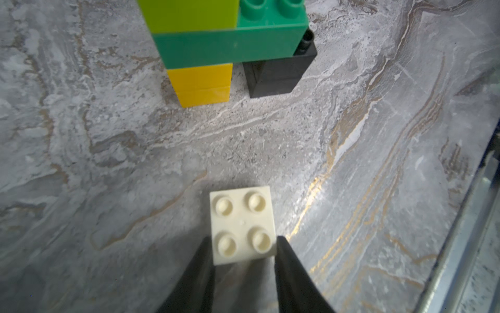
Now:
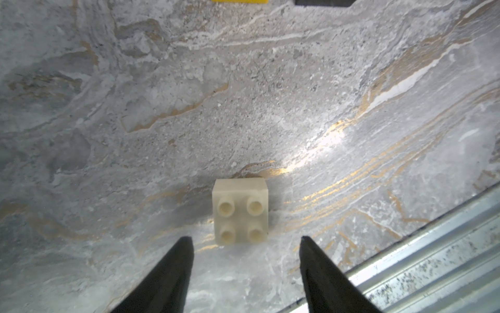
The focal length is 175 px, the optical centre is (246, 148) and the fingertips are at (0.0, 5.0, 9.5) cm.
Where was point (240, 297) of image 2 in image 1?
out of view
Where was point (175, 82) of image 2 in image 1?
[153, 180]
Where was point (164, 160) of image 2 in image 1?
[144, 273]
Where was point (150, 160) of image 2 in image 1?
[126, 279]
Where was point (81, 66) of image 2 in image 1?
[48, 189]
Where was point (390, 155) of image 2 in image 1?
[370, 197]
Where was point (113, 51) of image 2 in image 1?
[87, 166]
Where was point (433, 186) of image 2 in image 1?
[420, 216]
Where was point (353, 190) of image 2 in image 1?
[355, 244]
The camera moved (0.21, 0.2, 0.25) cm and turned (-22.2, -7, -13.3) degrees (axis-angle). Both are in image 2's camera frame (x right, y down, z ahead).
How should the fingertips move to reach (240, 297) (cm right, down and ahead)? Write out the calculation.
Same point in image 1: out of view, so can't triangulate
Depth ≈ 13.3 cm
Right of the camera ≈ -0.5 cm
Down from the camera ≈ 10.6 cm
Offset = (right, down, depth) - fingertips = (-0.5, 10.6, 13.3) - (0.0, 5.0, 9.5) = (-0.5, 5.6, 3.8) cm
Between the fingers? no
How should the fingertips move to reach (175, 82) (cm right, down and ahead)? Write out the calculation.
Same point in image 1: (153, 180)
Lens distortion: small, but non-square pixels can throw off triangulation
Depth ≈ 10.4 cm
Right of the camera ≈ -4.2 cm
Down from the camera ≈ -3.7 cm
Offset = (right, down, depth) - fingertips = (-4.2, -3.7, 10.4) - (0.0, 5.0, 9.5) = (-4.2, -8.7, 0.9) cm
Between the fingers? no
